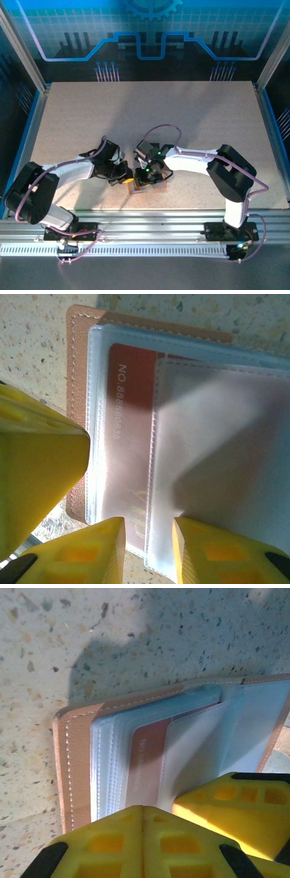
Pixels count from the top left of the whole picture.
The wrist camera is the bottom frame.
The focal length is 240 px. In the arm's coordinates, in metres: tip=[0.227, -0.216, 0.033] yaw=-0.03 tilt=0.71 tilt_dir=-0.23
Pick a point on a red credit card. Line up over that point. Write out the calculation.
Red credit card: at (148, 752)
Spot straight below the gripper: (121, 796)
Error right in the picture ≈ 0.016 m
Error up in the picture ≈ 0.016 m
Picture right, in the arm's axes = (cos(yaw), sin(yaw)) = (cos(-0.03), sin(-0.03)) = (1.000, -0.030)
Picture up, in the arm's axes = (-sin(yaw), cos(yaw)) = (0.030, 1.000)
Move = error right * picture right + error up * picture up = 0.016 * (1.000, -0.030) + 0.016 * (0.030, 1.000) = (0.016, 0.016) m
Goal = tip + move = (0.227, -0.216) + (0.016, 0.016) = (0.243, -0.200) m
Distance to move = sqrt(0.016^2 + 0.016^2) = 0.023 m
Lined up before the move (within 0.02 m)? 0.023 >= 0.02, so no
